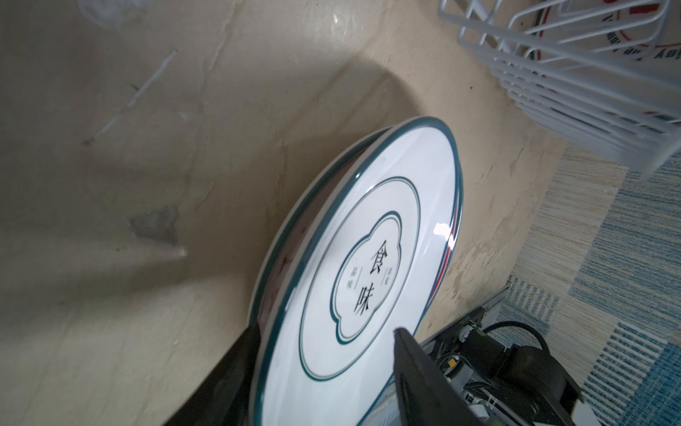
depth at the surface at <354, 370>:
6.9 in
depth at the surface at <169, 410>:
4.9 in
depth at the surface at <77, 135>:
2.9 in
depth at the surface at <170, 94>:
3.3 in
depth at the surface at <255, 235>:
4.8 in
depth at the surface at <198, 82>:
3.5 in
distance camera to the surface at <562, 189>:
22.4 in
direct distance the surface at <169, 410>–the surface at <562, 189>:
31.4 in
